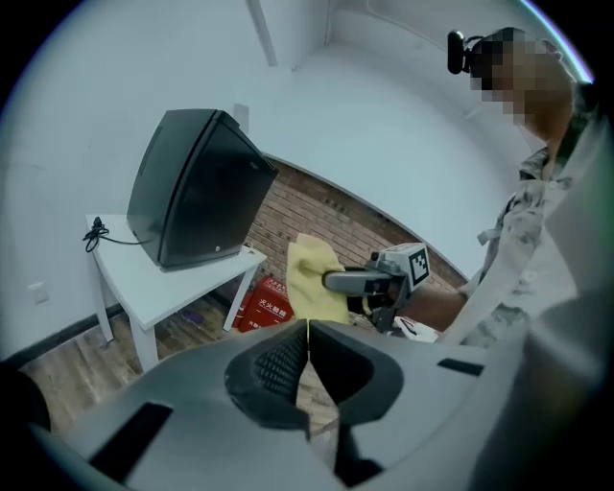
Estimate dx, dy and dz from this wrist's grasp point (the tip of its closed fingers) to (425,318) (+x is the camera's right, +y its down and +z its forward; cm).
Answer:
(24.0, 9.7, 12.5)

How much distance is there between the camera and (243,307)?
1107 mm

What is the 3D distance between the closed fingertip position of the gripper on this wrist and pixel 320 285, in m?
0.087

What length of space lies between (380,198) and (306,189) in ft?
1.887

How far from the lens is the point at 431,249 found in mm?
1086

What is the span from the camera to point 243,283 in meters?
0.990

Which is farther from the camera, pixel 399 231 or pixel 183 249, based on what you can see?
pixel 399 231

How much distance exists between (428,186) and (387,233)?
0.531 m

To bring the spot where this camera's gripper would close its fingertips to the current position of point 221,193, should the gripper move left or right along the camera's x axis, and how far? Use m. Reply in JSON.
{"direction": "left", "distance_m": 0.279}

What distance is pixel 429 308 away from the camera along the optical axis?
0.751 feet

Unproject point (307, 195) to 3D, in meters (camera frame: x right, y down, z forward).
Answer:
(0.005, -0.420, 1.131)

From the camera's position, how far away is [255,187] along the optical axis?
55.7 centimetres

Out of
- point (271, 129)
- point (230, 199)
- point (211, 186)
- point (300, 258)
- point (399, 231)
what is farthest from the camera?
point (399, 231)

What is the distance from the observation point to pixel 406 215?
0.971 meters

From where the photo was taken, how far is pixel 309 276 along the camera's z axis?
191 millimetres

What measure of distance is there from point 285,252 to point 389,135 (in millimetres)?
1280

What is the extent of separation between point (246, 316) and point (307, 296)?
116.7cm

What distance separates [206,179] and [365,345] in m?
0.467

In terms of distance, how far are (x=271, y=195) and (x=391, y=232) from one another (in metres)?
1.054

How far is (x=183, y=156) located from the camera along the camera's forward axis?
0.881 feet

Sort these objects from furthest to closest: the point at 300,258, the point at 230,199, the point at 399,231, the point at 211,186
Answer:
the point at 399,231
the point at 230,199
the point at 211,186
the point at 300,258

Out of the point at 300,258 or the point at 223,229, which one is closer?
the point at 300,258

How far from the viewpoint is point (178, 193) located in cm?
28.3

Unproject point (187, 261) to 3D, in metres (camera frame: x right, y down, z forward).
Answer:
(-0.395, 0.048, 0.401)

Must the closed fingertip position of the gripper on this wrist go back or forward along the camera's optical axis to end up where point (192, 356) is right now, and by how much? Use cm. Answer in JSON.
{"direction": "back", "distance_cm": 6.5}

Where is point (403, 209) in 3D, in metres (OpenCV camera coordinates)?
(0.734, -0.286, 0.966)
